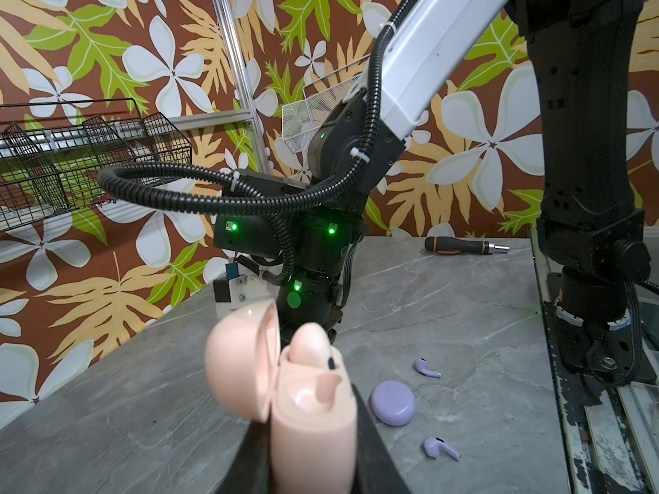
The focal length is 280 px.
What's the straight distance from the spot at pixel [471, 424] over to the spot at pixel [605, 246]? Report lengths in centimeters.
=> 22cm
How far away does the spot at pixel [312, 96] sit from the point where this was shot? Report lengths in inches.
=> 30in
